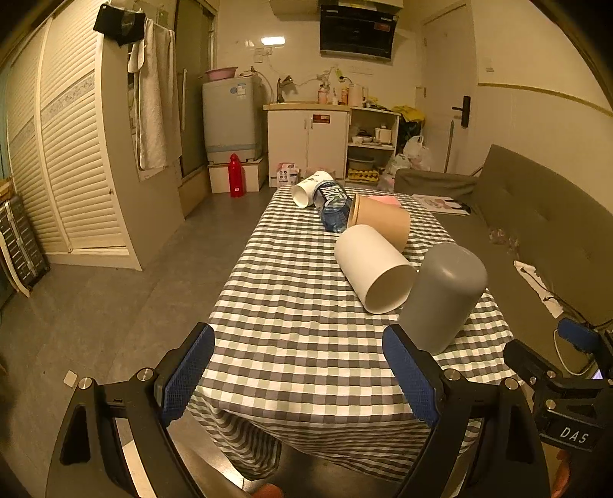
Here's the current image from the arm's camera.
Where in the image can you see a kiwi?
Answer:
Not in the image.
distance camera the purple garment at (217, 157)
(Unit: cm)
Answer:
Purple garment not visible.
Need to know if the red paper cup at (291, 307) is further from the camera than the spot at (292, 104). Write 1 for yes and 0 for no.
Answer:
Can't see any red paper cup.
